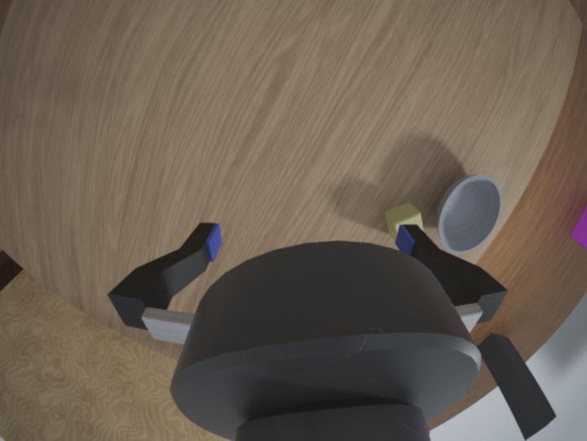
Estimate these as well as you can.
Q: Find the depth of the block near column 402, row 217.
(1) 8.4 inches
(2) 5.8 inches
A: (1)
Q: What depth does the camera see the surface at column 149, row 124 at?
(1) 63.1 inches
(2) 31.1 inches
(3) 15.3 inches
(4) 7.6 inches
A: (4)
Q: Is the camera more than 20 inches away from the bowl near column 469, row 213?
(1) Yes
(2) No
A: (2)
Q: Find out if the surface at column 470, row 156 is farther than 4 inches from the camera
(1) Yes
(2) No
A: (1)
Q: need distance the bowl near column 469, row 213 to the block near column 402, row 217
(1) 4.0 inches
(2) 6.5 inches
(3) 10.6 inches
A: (1)
Q: How far is the surface at column 470, row 156 from the surface at column 152, row 363?
(1) 80.6 inches
(2) 45.4 inches
(3) 25.6 inches
A: (3)
